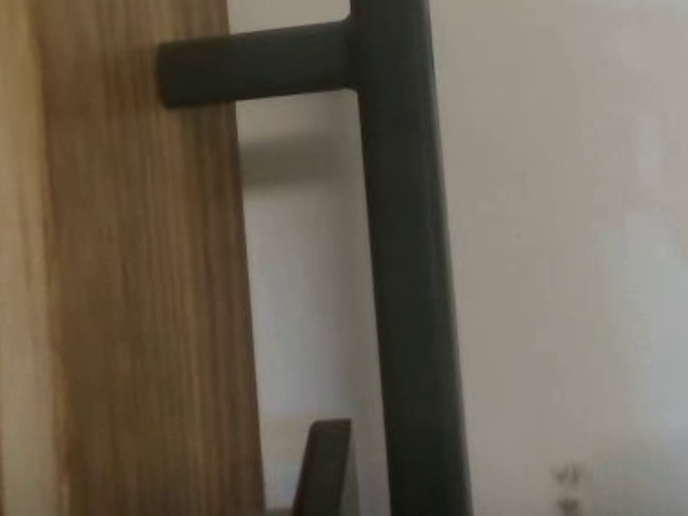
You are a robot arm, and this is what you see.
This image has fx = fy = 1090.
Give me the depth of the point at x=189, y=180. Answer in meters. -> 0.239
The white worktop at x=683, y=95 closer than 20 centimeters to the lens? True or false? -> false
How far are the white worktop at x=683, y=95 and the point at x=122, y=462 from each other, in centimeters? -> 16.2
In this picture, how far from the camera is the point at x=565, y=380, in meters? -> 0.269
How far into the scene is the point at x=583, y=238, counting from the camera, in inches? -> 10.6
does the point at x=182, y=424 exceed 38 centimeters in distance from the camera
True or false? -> false
